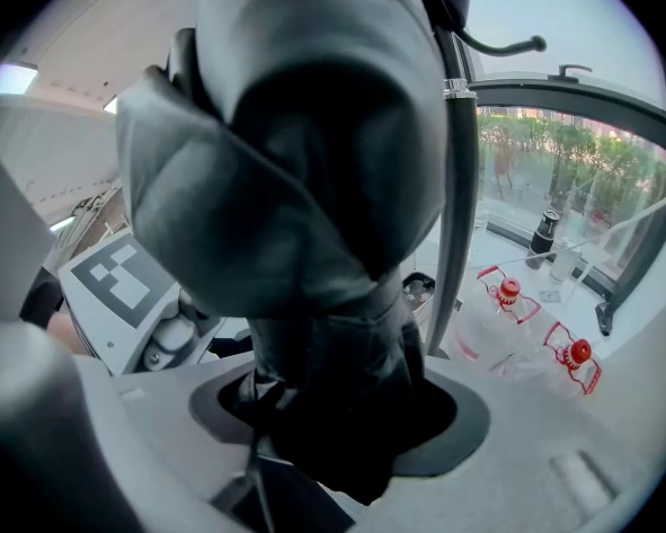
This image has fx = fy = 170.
Locate the pole with one point. Not visible? Then just say "can't see it".
(x=459, y=210)
What's the camera's distance to the surface at (x=355, y=321) (inches)? Answer in a sentence.
The surface at (x=355, y=321) appears at a camera distance of 2.4 in.
